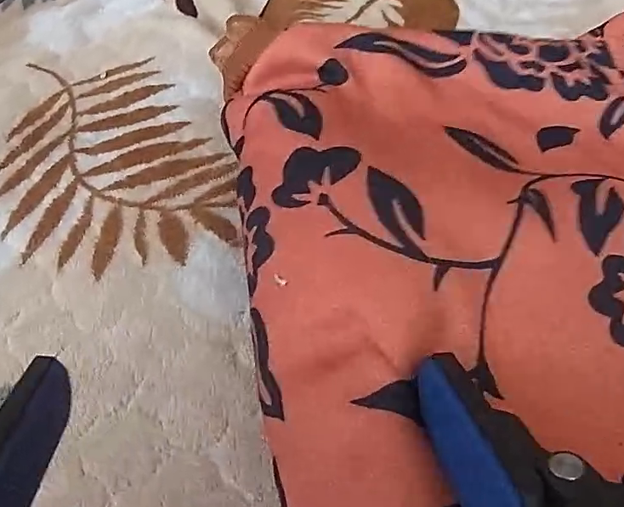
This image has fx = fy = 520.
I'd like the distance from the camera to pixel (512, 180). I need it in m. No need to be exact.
Around 0.15 m
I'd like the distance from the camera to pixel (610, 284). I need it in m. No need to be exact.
Around 0.13 m
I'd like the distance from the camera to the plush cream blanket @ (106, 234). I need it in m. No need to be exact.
Around 0.20 m
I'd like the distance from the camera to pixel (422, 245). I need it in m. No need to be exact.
Around 0.13 m
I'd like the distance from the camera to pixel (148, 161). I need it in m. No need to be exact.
Around 0.23 m
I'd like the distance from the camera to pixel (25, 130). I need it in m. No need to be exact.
Around 0.25 m
